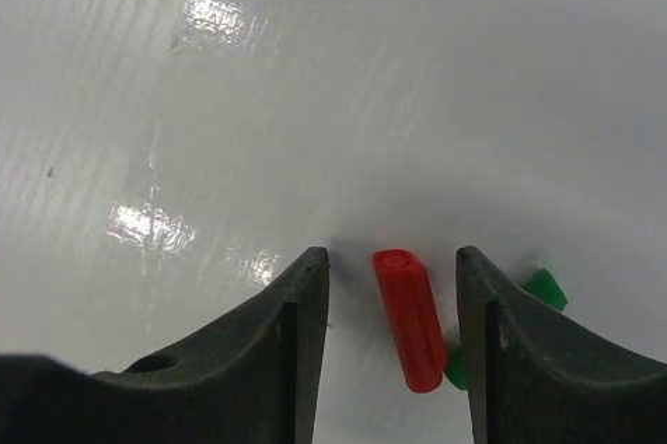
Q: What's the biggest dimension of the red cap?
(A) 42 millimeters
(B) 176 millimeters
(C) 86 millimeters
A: (A) 42 millimeters
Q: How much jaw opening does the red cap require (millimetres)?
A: 14 millimeters
